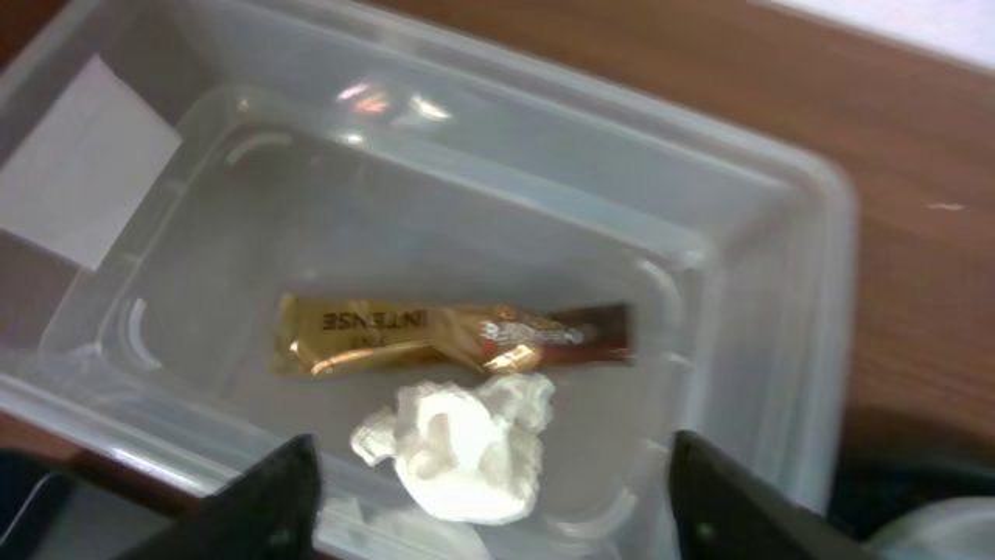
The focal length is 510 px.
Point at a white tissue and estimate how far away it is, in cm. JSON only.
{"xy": [457, 437], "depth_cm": 19.4}
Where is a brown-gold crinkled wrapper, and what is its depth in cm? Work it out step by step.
Pixel: (339, 336)
Edges: (276, 335), (629, 345)
Span in the image = √((629 - 276)² + (345 - 335)²) = 353 px
Actual span ≈ 17.3 cm
Distance = focal length · actual span / span in the image = 510 · 17.3 / 353 = 25.0 cm
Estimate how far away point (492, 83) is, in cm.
21.3
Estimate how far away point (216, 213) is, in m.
0.284
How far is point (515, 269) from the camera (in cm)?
27.9
